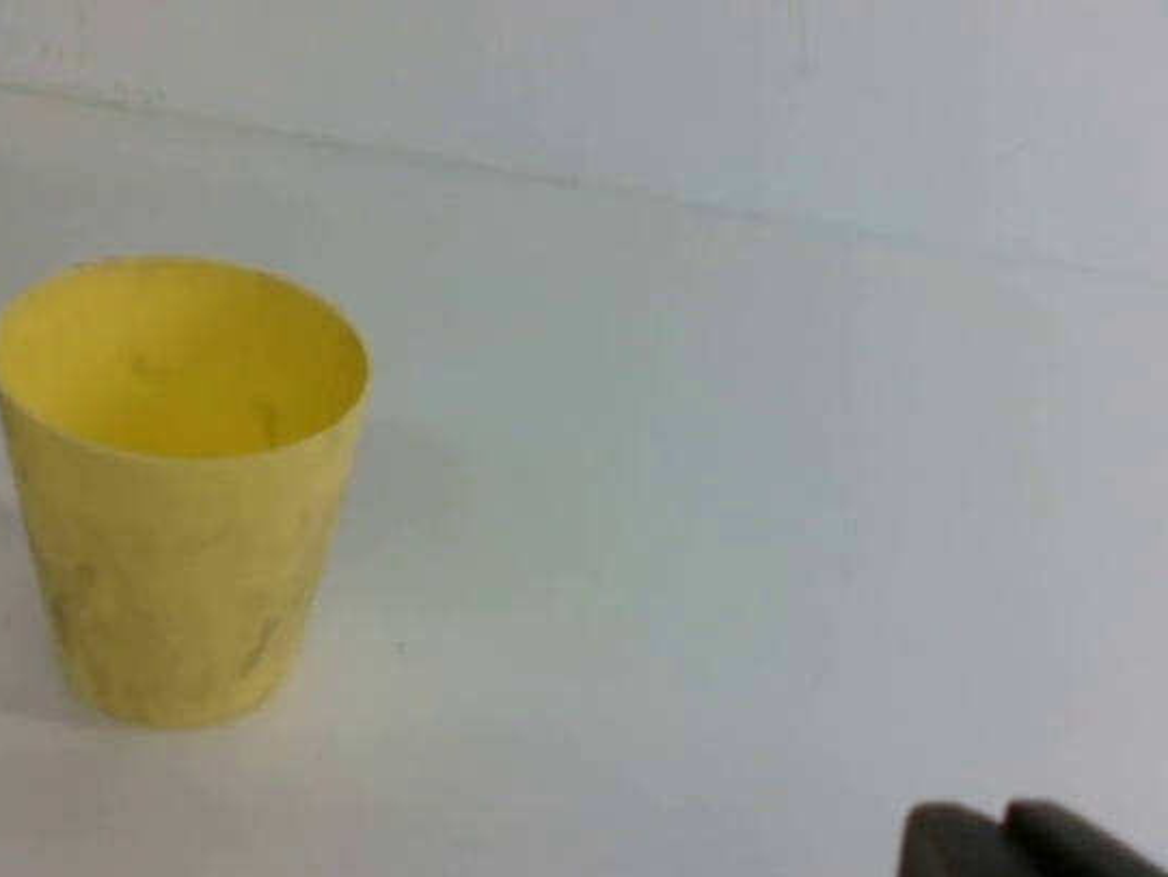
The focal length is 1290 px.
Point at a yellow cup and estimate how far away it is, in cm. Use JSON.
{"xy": [180, 487], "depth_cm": 24.6}
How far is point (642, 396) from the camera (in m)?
0.45
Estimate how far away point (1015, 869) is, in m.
0.10
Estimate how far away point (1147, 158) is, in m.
0.55
